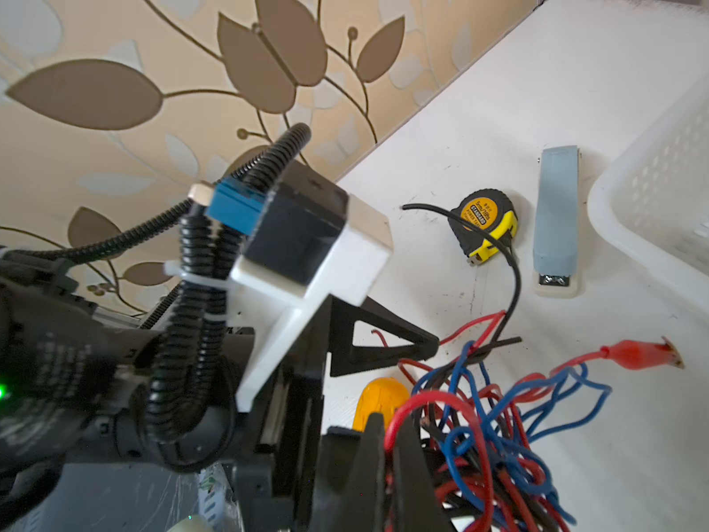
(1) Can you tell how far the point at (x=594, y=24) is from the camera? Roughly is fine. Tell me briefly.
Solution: Depth: 39 cm.
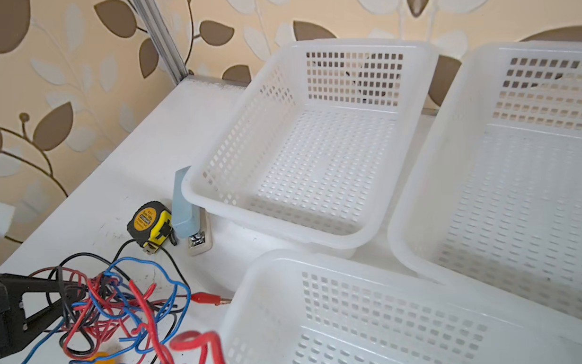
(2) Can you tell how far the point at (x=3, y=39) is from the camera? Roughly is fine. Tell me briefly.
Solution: Depth: 56 cm.
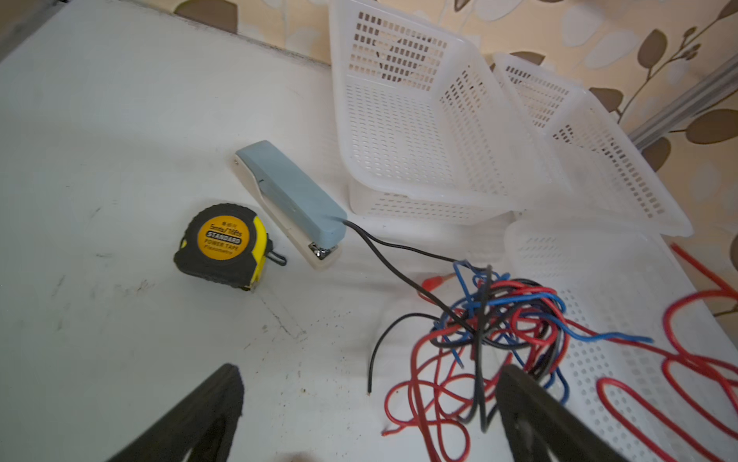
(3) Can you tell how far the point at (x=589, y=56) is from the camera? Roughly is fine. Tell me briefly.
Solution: Depth: 52 cm.
